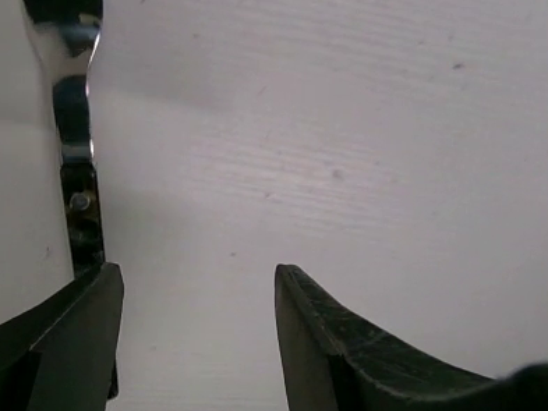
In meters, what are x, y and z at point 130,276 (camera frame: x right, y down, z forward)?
(-0.058, 0.029, 0.216)

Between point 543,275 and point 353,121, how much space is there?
131 mm

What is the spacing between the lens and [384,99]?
20.5 centimetres

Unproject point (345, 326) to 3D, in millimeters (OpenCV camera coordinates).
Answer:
(12, 21, 97)

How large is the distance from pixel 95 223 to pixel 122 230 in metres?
0.01

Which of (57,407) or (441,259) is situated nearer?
(57,407)

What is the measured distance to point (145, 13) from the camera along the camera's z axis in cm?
17.0

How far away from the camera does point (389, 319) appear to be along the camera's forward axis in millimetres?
260

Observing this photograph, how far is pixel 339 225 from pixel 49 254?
0.381 ft

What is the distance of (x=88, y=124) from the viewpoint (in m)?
0.18

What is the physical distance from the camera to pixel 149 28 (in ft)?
0.57

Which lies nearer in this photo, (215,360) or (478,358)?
(215,360)

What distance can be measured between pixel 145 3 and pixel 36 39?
3.6 centimetres

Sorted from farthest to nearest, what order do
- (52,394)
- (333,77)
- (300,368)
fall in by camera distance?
(333,77) → (300,368) → (52,394)

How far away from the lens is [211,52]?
181 mm

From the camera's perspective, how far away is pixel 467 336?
0.908ft

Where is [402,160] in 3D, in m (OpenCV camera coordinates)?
(0.050, -0.017, 0.220)

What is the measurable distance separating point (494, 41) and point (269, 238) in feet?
0.36

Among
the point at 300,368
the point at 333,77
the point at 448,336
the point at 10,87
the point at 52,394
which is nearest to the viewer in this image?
the point at 52,394

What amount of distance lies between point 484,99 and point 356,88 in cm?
5.2

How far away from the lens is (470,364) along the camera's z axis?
11.31 inches

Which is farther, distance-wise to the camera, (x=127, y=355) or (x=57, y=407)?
(x=127, y=355)

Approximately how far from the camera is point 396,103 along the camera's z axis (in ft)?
0.68
